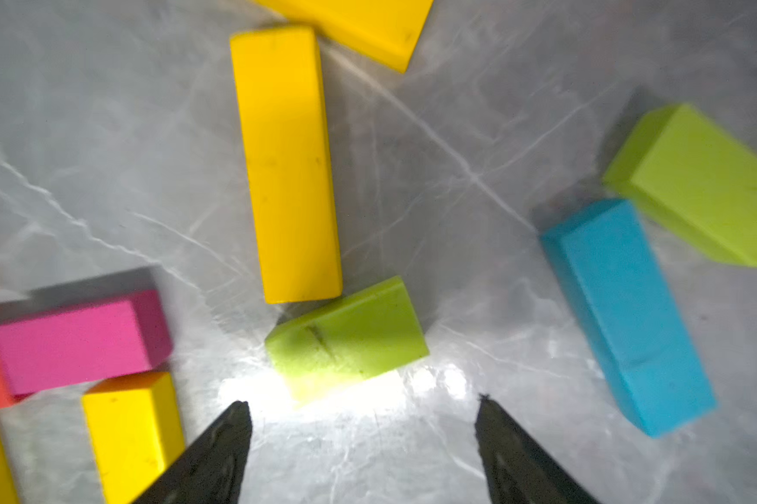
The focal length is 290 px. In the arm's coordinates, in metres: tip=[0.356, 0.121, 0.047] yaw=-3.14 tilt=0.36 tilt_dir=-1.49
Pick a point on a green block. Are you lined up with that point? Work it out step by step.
Green block: at (357, 338)
Going straight down, the gripper lands at: (355, 382)
Gap right in the image: about 0.001 m
Gap up in the image: about 0.017 m
Image right, in the arm's axes = (cos(yaw), sin(yaw)) = (cos(-3.14), sin(-3.14)) = (-1.000, -0.002)
Image up, in the arm's axes = (-sin(yaw), cos(yaw)) = (0.002, -1.000)
Move = gap right * image right + gap up * image up = 0.001 * (-1.000, -0.002) + 0.017 * (0.002, -1.000) = (-0.001, -0.017) m
Goal = tip + move = (0.356, 0.121) + (-0.001, -0.017) = (0.355, 0.104) m
Distance to move = sqrt((-0.001)^2 + (-0.017)^2) = 0.017 m
Lined up (within 0.02 m)? 0.017 < 0.02, so yes
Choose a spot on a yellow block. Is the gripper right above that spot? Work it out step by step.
Yellow block: at (277, 64)
Going straight down, the gripper lands at: (355, 382)
Gap right in the image: about -0.028 m
Gap up in the image: about 0.111 m
Image right, in the arm's axes = (cos(yaw), sin(yaw)) = (cos(-3.14), sin(-3.14)) = (-1.000, -0.002)
Image up, in the arm's axes = (-sin(yaw), cos(yaw)) = (0.002, -1.000)
Move = gap right * image right + gap up * image up = -0.028 * (-1.000, -0.002) + 0.111 * (0.002, -1.000) = (0.028, -0.111) m
Goal = tip + move = (0.356, 0.121) + (0.028, -0.111) = (0.384, 0.010) m
Distance to move = sqrt(0.028^2 + (-0.111)^2) = 0.114 m
Lined up (within 0.02 m)? 0.114 >= 0.02, so no
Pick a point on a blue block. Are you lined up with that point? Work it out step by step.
Blue block: at (597, 248)
Going straight down, the gripper lands at: (355, 382)
Gap right in the image: about 0.091 m
Gap up in the image: about 0.051 m
Image right, in the arm's axes = (cos(yaw), sin(yaw)) = (cos(-3.14), sin(-3.14)) = (-1.000, -0.002)
Image up, in the arm's axes = (-sin(yaw), cos(yaw)) = (0.002, -1.000)
Move = gap right * image right + gap up * image up = 0.091 * (-1.000, -0.002) + 0.051 * (0.002, -1.000) = (-0.091, -0.051) m
Goal = tip + move = (0.356, 0.121) + (-0.091, -0.051) = (0.265, 0.070) m
Distance to move = sqrt((-0.091)^2 + (-0.051)^2) = 0.104 m
Lined up (within 0.02 m)? 0.104 >= 0.02, so no
